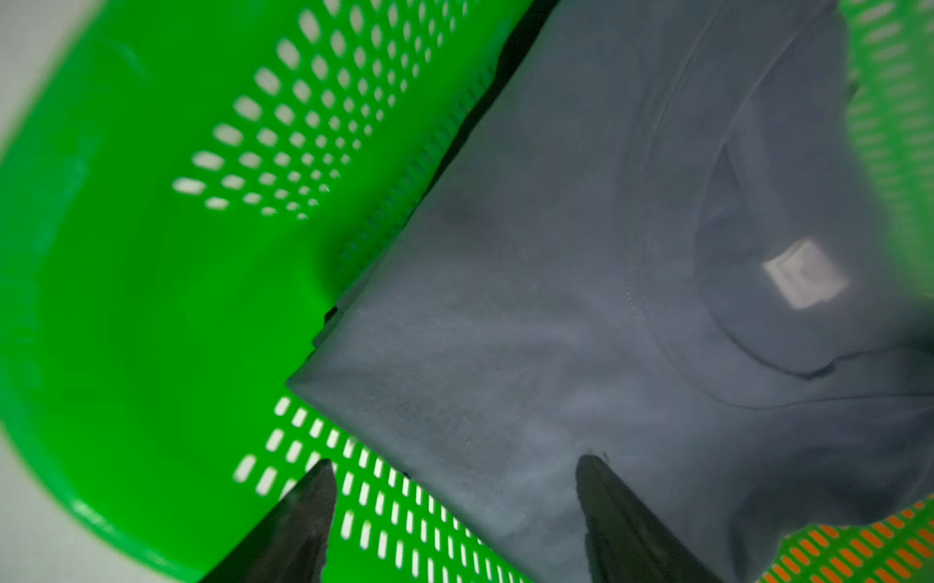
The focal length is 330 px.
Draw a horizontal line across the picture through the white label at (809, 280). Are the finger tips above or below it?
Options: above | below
below

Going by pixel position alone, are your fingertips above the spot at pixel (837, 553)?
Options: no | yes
yes

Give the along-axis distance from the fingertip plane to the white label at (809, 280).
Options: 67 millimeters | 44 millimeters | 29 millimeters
67 millimeters

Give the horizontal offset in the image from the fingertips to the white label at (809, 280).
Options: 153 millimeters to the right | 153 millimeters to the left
153 millimeters to the right

